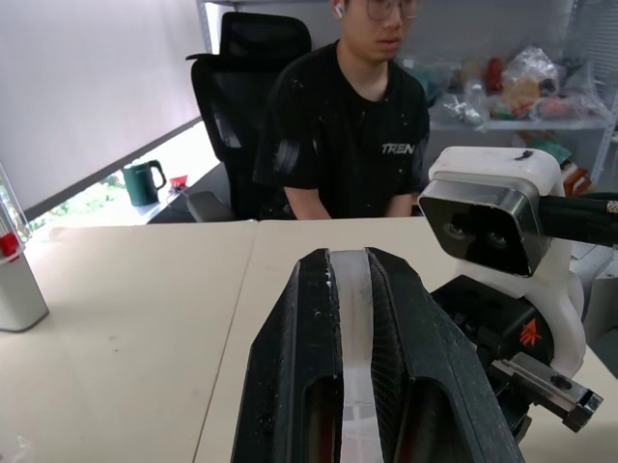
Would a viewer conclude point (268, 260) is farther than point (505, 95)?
No

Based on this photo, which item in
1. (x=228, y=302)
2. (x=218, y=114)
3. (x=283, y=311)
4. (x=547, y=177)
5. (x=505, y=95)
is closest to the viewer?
(x=283, y=311)

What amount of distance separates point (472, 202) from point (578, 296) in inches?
3.02

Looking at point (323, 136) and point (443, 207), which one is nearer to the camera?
point (443, 207)

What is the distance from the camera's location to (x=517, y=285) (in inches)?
6.57

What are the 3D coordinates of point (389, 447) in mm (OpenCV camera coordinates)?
(15, 38, 68)

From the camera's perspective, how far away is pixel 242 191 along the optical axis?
116.9 centimetres

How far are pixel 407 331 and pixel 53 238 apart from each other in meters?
0.71

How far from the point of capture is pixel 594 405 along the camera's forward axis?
12.6 cm

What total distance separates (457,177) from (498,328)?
5.9 centimetres

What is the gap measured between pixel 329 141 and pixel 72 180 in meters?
0.67

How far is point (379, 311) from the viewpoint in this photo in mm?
79

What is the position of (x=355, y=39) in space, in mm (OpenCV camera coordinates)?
(101, -403, 783)

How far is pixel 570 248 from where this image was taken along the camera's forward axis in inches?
5.94

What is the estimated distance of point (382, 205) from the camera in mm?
948

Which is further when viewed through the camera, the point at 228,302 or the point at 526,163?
the point at 228,302

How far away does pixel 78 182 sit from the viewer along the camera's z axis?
1007 millimetres

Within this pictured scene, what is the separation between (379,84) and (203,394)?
740 millimetres

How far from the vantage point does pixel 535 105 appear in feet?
4.58

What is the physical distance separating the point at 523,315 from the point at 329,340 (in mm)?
118

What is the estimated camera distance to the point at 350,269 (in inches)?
3.65

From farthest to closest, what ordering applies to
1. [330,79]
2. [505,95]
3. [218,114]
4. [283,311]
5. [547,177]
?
[505,95], [218,114], [330,79], [547,177], [283,311]

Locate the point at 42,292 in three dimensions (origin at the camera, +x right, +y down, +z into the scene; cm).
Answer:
(-34.5, 7.7, 49.5)
